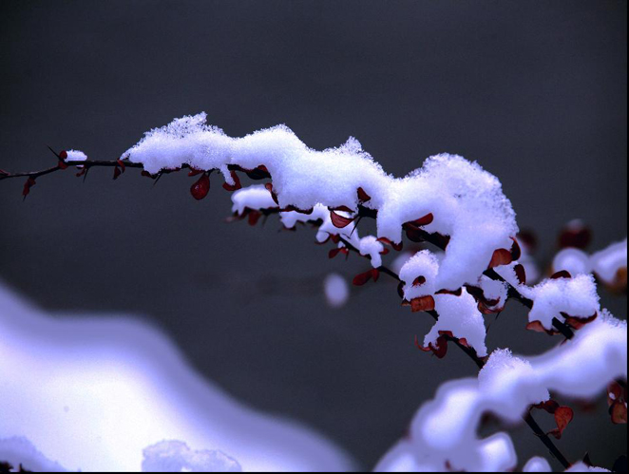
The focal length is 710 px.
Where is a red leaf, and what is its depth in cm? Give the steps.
Pixel: (559, 416)
Edges: (548, 400), (564, 428)
Size in the image = sqrt((564 - 548)^2 + (428 - 400)^2) = 32 px
True size ≈ 1.5 cm
Depth = focal length * true size / size in the image = 710 * 1.5 / 32 = 33.3 cm
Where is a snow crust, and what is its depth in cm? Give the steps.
Pixel: (341, 184)
Edges: (147, 133), (515, 230)
Size in the image = sqrt((515 - 147)^2 + (230 - 133)^2) = 381 px
True size ≈ 16.7 cm
Depth = focal length * true size / size in the image = 710 * 16.7 / 381 = 31.1 cm
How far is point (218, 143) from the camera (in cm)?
32.9
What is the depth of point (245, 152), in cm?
32.4
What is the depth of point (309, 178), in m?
0.31
